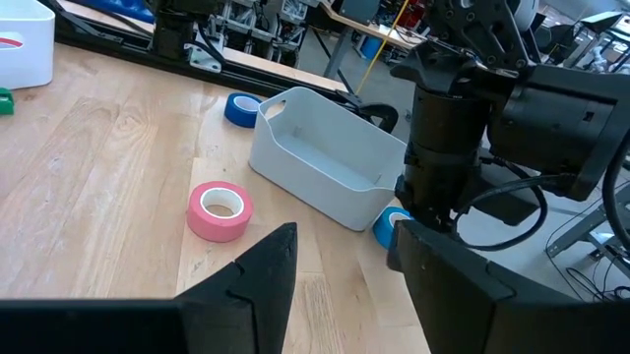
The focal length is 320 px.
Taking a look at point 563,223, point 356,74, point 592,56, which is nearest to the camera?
point 563,223

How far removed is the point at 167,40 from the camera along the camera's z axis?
49.2 cm

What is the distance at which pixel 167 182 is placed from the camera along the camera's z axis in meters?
0.34

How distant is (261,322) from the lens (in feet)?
0.21

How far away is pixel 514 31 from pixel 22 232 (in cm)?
39.0

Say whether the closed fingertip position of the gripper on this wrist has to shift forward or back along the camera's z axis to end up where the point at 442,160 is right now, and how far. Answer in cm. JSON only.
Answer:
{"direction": "forward", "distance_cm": 15.3}

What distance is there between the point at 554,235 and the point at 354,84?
2287 mm

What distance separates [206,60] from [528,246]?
2532 mm

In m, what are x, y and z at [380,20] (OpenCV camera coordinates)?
(0.442, -1.106, 2.195)

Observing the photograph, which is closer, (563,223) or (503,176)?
(503,176)

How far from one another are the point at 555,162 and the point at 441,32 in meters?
0.12

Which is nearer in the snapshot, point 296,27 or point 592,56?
point 296,27

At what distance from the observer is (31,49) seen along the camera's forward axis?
343 mm

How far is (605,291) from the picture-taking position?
2156 mm

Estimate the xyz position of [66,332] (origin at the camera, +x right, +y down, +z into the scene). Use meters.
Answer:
(-0.028, 0.017, 0.035)

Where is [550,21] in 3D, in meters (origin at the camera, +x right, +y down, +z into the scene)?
(3.281, -2.217, 4.404)

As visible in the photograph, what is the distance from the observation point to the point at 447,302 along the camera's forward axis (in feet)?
0.24

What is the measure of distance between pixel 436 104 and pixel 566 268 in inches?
106.46

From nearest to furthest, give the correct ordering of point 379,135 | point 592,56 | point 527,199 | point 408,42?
point 527,199 → point 379,135 → point 408,42 → point 592,56

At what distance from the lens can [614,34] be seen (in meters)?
4.19

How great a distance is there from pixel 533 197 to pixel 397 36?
87.36 inches

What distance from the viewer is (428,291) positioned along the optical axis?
0.273ft

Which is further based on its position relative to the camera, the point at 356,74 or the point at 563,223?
the point at 356,74

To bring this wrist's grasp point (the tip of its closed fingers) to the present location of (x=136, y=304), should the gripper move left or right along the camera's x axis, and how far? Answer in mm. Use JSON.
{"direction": "left", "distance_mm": 30}

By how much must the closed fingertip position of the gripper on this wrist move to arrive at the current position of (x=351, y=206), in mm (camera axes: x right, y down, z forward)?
(30, 14, 263)

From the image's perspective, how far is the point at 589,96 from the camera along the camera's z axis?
201 mm

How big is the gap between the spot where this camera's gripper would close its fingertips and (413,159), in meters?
0.19
